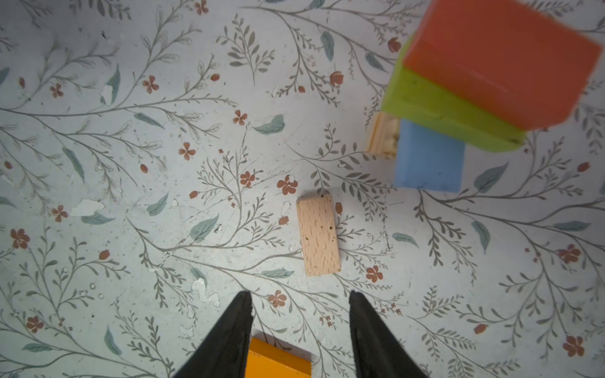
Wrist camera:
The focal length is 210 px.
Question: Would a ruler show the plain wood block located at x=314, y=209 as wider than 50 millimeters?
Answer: No.

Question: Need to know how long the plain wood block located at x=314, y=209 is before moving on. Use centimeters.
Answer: My estimate is 5.9 centimeters.

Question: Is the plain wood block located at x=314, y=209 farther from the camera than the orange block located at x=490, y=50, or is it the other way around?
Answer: That would be the plain wood block.

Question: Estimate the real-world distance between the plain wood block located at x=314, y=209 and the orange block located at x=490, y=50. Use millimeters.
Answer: approx 128 millimeters

